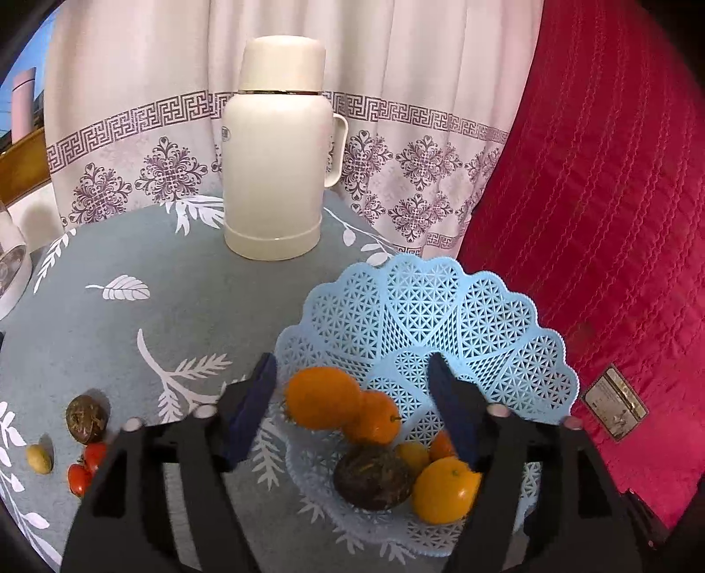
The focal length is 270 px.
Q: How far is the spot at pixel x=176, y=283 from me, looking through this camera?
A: ~9.5 in
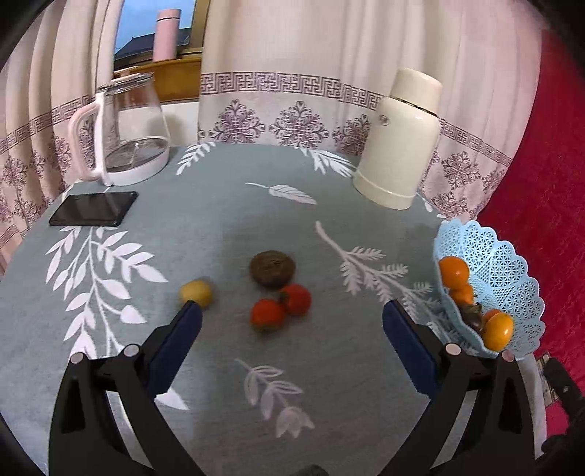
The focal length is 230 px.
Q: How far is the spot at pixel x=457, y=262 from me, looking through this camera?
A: ~7.4 in
